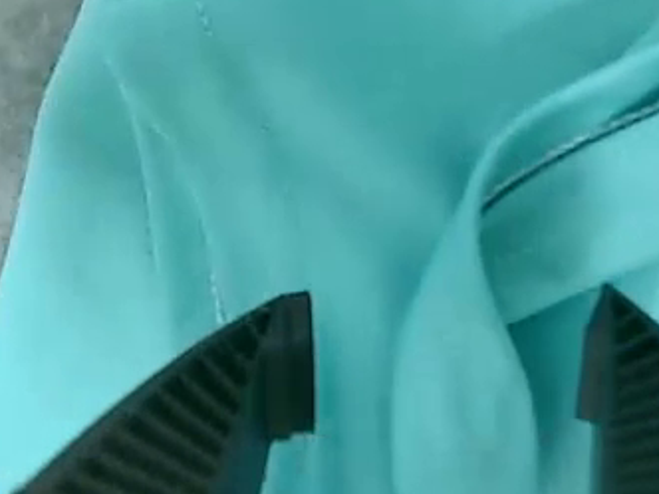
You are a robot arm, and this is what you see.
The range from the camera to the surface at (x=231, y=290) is 15.4 centimeters.
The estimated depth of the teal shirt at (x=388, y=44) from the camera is 14.2 centimeters.
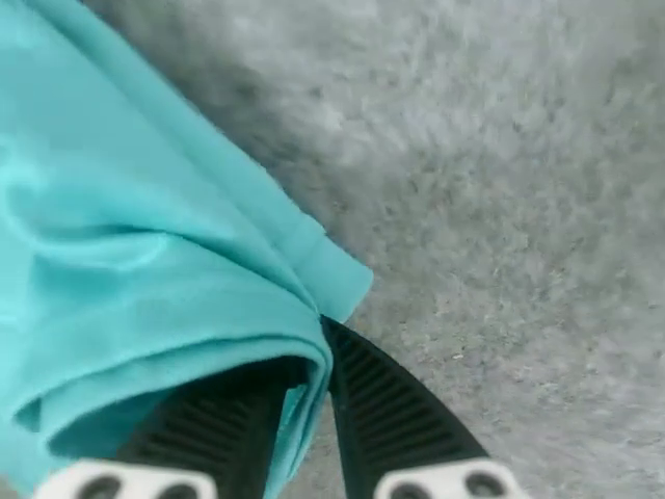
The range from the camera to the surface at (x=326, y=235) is 14.6 centimeters.
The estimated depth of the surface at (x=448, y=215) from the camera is 14.5 centimeters.
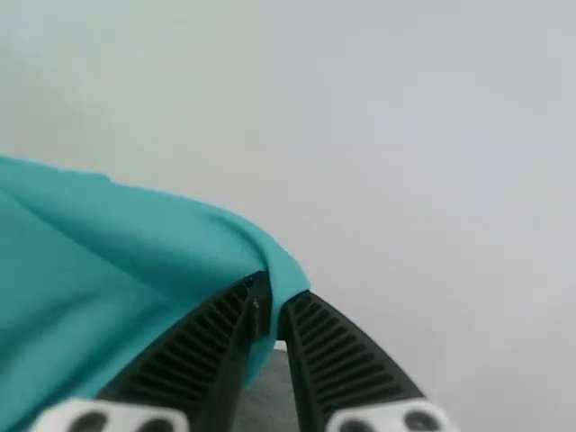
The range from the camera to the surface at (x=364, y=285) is 48.4 centimeters.
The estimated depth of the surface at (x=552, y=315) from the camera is 50.2 centimeters.
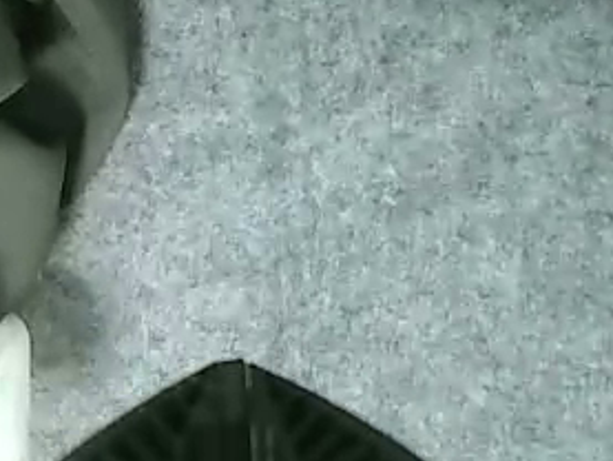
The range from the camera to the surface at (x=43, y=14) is 20.1 centimeters.
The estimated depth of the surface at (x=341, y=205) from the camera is 22.0 centimeters.
